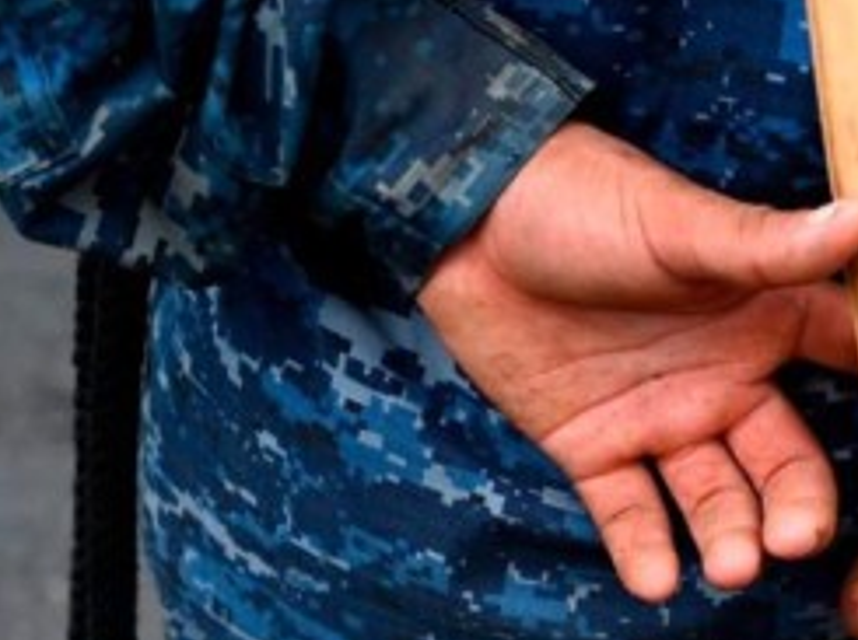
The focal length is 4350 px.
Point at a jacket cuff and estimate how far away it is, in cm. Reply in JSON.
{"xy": [418, 131], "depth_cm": 142.1}
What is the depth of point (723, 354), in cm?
146.3
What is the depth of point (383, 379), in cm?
150.0
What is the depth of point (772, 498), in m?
1.438
